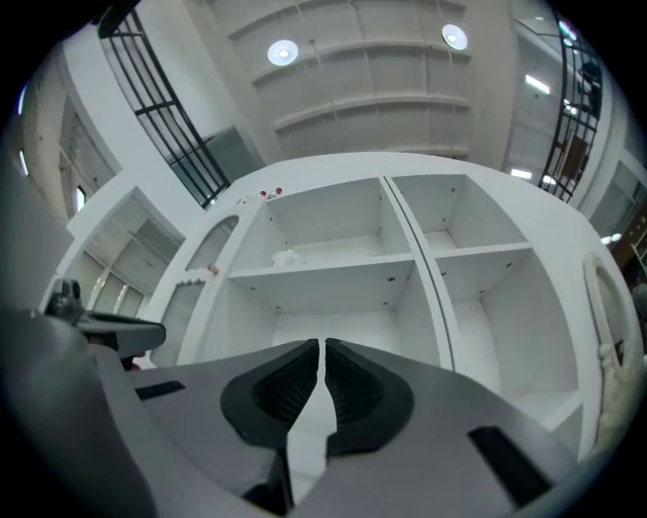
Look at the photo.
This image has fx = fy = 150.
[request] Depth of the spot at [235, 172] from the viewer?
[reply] approx. 137.7 in
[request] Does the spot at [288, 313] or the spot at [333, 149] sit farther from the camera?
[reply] the spot at [333, 149]
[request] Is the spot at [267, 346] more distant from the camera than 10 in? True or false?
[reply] true
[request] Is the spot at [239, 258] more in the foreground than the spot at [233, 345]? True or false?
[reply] false
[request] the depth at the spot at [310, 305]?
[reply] approx. 16.4 in
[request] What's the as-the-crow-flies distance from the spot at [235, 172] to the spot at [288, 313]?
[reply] approx. 181.3 in
